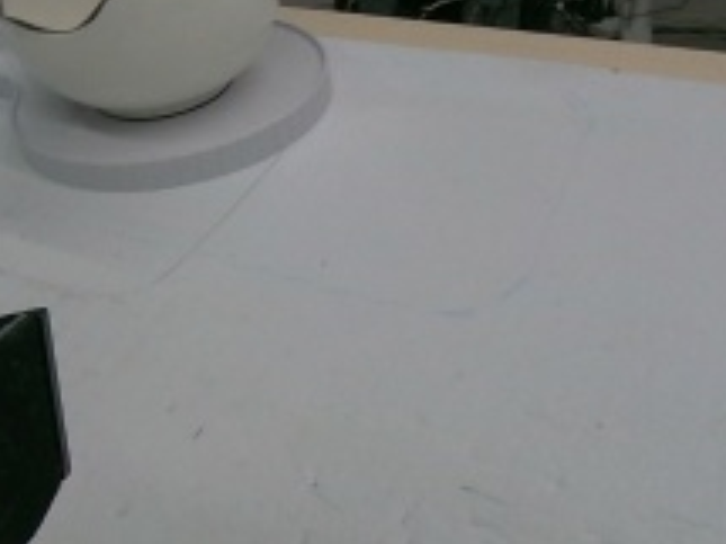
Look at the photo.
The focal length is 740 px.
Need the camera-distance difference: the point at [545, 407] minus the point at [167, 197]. about -10.2 cm
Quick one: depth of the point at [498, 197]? about 31.4 cm
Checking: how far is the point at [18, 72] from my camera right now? about 41.2 cm
